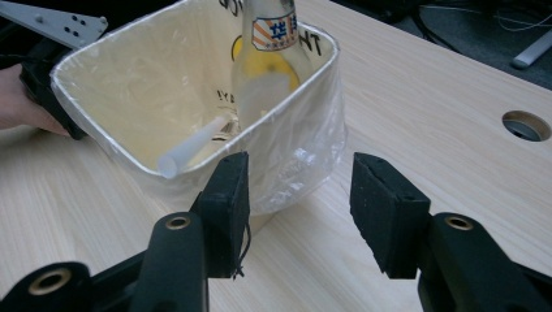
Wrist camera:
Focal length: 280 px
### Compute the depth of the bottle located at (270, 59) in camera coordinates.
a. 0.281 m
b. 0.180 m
b

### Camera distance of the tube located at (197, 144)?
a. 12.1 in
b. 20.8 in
a

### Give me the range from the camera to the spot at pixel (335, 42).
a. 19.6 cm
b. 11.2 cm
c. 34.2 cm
a

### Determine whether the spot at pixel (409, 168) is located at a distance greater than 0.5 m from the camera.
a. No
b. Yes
a

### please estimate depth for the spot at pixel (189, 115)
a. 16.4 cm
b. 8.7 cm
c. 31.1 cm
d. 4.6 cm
c

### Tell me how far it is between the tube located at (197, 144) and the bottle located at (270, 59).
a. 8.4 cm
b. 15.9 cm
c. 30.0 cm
b

